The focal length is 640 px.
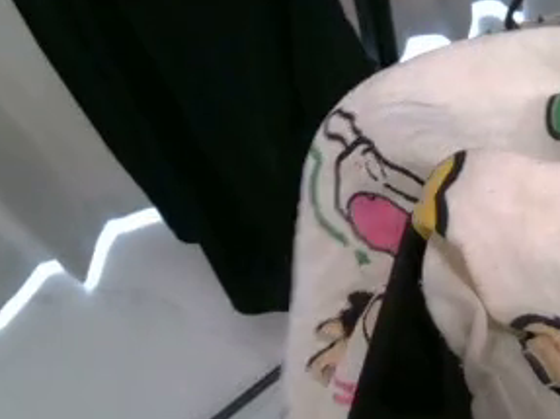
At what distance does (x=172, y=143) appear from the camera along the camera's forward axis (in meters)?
0.65

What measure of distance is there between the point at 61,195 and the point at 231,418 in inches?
20.68

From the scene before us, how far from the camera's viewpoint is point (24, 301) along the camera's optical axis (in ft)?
4.46

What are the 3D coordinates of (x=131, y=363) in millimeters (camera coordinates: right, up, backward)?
(-266, -285, -1232)

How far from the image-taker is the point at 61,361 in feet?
4.16

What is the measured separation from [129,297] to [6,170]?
1.044 ft

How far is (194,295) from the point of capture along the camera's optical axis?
1287mm

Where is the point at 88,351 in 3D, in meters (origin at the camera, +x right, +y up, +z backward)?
(-0.349, -0.268, -1.266)

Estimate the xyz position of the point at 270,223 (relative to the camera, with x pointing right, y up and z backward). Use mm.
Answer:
(-8, -15, -721)

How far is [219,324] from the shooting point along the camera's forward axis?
4.057 ft

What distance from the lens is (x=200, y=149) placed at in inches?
25.68

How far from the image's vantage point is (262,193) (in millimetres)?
688

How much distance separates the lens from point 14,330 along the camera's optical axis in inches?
52.30

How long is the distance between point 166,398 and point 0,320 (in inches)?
15.45

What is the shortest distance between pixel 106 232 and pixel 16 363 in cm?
29.3

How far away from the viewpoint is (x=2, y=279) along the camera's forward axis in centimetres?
132.2

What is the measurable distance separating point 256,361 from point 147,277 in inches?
11.97
